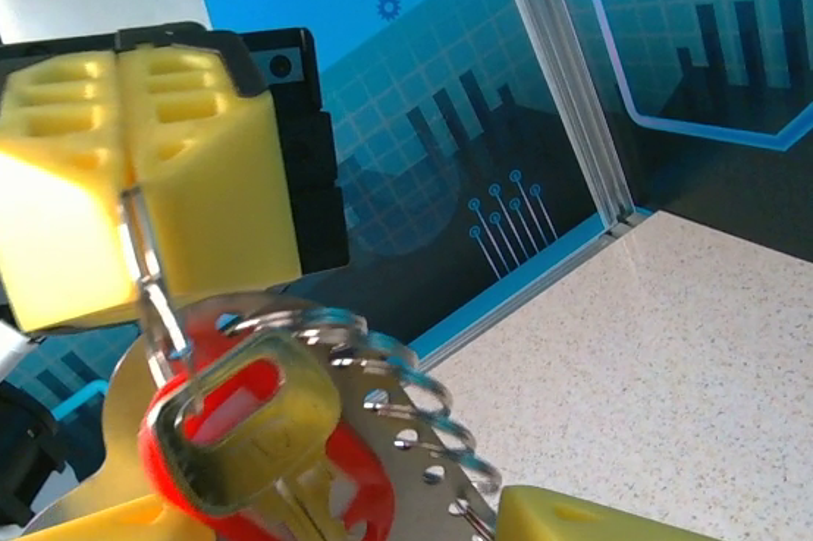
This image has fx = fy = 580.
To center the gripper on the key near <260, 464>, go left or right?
left
